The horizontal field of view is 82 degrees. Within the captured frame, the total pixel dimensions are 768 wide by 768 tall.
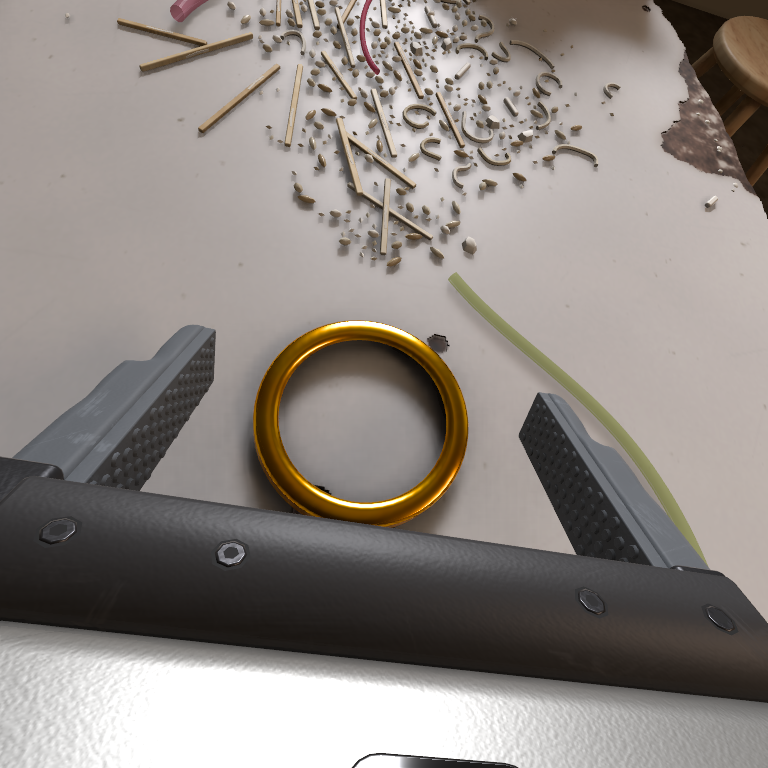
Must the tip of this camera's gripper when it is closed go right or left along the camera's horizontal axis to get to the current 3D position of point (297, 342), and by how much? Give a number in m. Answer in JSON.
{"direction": "left", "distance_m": 0.033}

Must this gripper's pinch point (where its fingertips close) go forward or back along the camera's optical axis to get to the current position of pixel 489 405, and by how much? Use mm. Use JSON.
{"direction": "forward", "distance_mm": 43}

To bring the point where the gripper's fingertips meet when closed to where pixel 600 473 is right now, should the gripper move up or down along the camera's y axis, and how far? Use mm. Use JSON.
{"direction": "down", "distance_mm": 23}

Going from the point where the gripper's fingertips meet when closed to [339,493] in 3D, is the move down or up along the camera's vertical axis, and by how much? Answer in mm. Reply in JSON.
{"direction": "down", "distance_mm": 42}

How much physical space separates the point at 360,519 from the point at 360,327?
0.079 meters

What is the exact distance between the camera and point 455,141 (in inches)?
10.09

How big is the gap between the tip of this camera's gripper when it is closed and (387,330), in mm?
43

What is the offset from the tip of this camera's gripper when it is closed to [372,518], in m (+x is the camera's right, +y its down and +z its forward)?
(-0.002, 0.048, 0.005)

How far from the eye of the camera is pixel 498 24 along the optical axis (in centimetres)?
31.0

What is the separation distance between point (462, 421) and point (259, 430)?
3.16 inches

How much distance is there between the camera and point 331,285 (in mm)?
204

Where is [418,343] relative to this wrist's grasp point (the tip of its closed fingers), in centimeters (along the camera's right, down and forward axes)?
(1.7, -1.8, 3.6)

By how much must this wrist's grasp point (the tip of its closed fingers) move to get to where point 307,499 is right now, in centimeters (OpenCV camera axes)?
(-2.5, 4.1, 0.4)

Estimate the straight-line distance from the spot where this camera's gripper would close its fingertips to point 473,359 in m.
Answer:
0.068

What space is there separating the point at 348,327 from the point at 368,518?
78 mm

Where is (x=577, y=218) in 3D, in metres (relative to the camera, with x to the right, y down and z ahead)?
(0.111, -0.095, 0.251)

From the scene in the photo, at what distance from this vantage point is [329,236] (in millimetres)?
214

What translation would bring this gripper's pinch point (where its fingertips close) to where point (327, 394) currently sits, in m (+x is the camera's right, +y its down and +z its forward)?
(-0.022, 0.004, 0.031)

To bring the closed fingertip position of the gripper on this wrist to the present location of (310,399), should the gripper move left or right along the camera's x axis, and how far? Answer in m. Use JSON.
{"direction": "left", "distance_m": 0.028}

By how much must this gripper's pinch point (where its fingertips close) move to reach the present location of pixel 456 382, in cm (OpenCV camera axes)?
(3.3, -0.1, 3.3)
